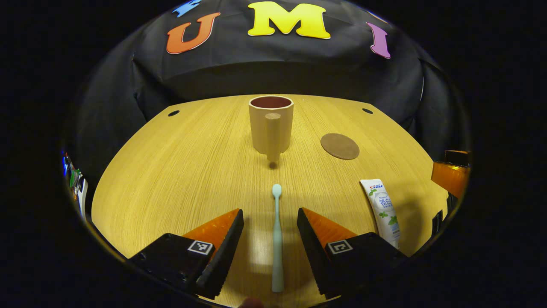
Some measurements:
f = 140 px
Query: What's the camera's distance to the spot at (x=314, y=91)?
Options: 52.5 cm | 32.2 cm
Result: 52.5 cm
Query: Which of the spot at (x=220, y=178) and the spot at (x=183, y=125) is at the greater distance from the camera?
Options: the spot at (x=220, y=178) | the spot at (x=183, y=125)
Result: the spot at (x=183, y=125)
Query: How far from the spot at (x=295, y=155) is the spot at (x=314, y=91)?
Options: 45.3 cm | 456.8 cm | 97.9 cm | 211.5 cm
Result: 45.3 cm
